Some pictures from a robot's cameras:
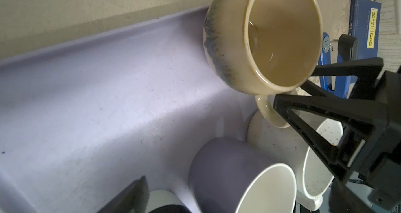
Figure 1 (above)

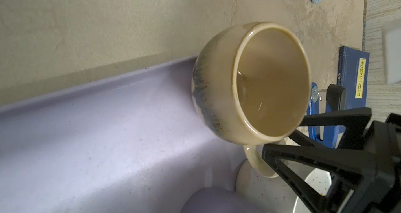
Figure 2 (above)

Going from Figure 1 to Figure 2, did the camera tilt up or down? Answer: up
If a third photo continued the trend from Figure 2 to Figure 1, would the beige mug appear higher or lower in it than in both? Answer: higher
